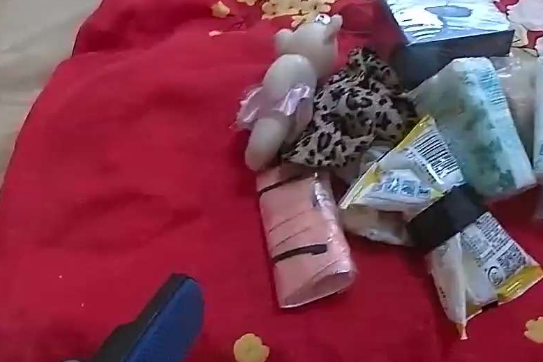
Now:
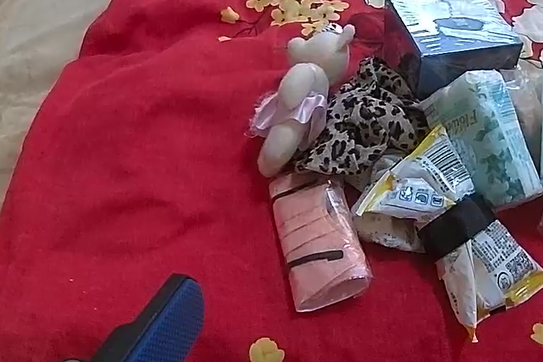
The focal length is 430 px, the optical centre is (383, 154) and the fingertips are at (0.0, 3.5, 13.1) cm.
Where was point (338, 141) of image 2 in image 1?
[324, 133]
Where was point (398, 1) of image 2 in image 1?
out of view
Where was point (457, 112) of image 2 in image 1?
[445, 101]
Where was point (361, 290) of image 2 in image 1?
[346, 285]
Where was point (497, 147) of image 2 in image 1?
[486, 137]
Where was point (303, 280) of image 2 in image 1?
[287, 274]
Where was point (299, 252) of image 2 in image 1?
[284, 247]
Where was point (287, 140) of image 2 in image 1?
[272, 132]
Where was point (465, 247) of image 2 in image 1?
[453, 241]
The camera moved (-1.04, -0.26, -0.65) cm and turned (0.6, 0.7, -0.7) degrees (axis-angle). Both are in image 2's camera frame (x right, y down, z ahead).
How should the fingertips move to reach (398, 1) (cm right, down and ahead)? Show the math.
Match in image 1: out of view, so can't triangulate
Depth ≈ 28.7 cm
Right of the camera ≈ 1.0 cm
Down from the camera ≈ -10.8 cm
Offset = (right, down, depth) - fingertips = (1.0, -10.8, 28.7) - (0.0, 3.5, 13.1) = (1.0, -14.3, 15.6) cm
Would the fingertips close on that exact spot? no
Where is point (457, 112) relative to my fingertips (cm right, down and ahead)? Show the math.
Match in image 1: (445, 101)
Lens distortion: small
With the camera's turn undone = (445, 101) rotated by (-0.6, -0.7, 0.7) degrees = (440, 106)
Parallax in x = 440 - 457 = -17 px
Pixels from centre = 440 - 383 = 57 px
Depth = (focal length * move right - pixels from centre * move ahead) / parallax = (430 * (-1.04) - 57 * (-0.65)) / (-17) = (-447.2 - (-37.05)) / (-17) = -410.15 / (-17) = 24.1 cm
Right of the camera = (x - centre x) * depth / focal length = (457 - 383) * 24.1 / 430 = 4.1 cm
Down from the camera = (y - centre y) * depth / focal length = (112 - 154) * 24.1 / 430 = -2.4 cm
Offset = (right, down, depth) - fingertips = (4.1, -2.4, 24.1) - (0.0, 3.5, 13.1) = (4.1, -5.9, 11.0) cm
Would the fingertips close on that exact spot? no
